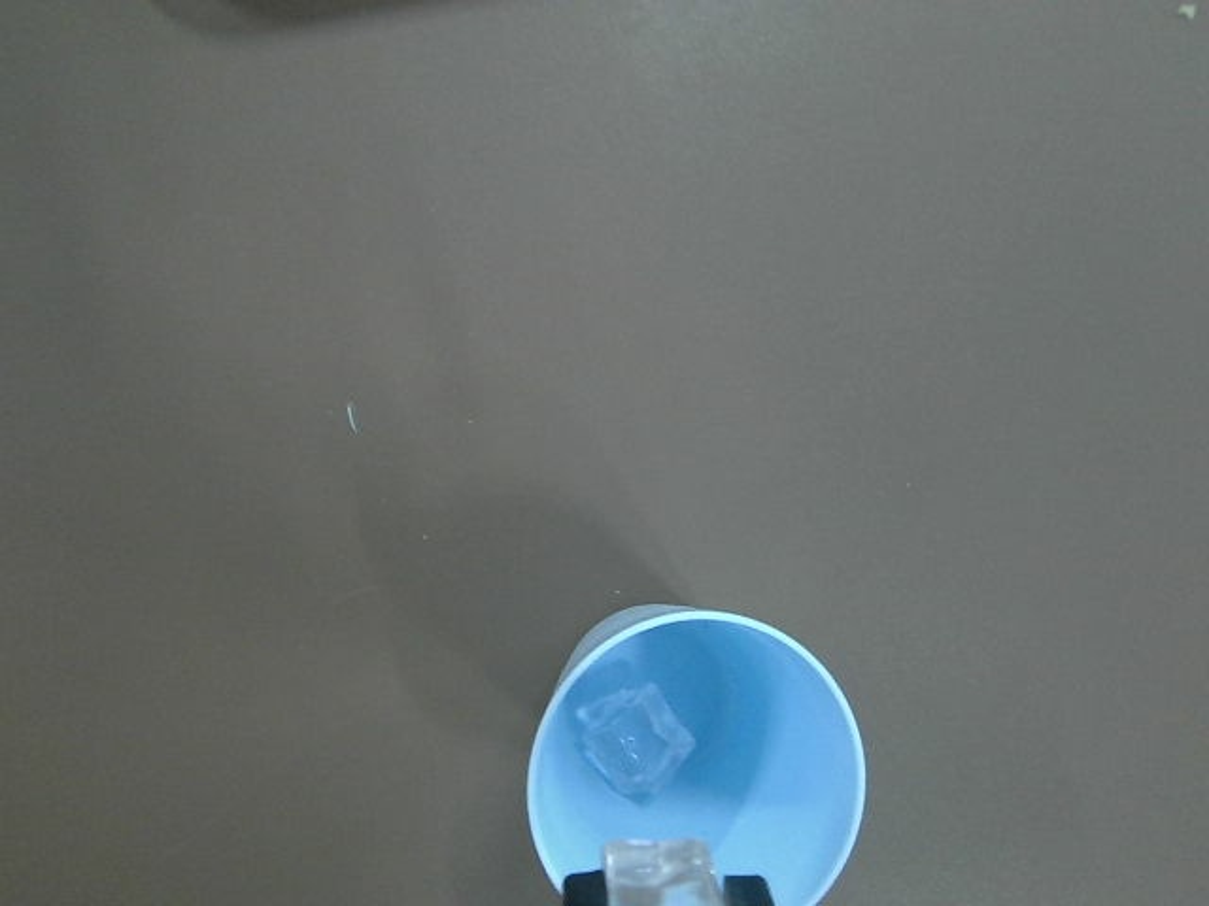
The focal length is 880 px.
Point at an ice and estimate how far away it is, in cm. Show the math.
Position in the image: (635, 740)
Endpoints: (604, 697), (666, 786)
Apparent size = sqrt((666 - 604)**2 + (786 - 697)**2) = 108 px
Actual size ~ 3.3 cm
Distance from the camera = focal length * actual size / apparent size = 880 * 3.3 / 108 = 26.9 cm
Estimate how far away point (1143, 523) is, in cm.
29.0
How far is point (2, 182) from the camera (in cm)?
26.5
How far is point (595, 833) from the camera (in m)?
0.241
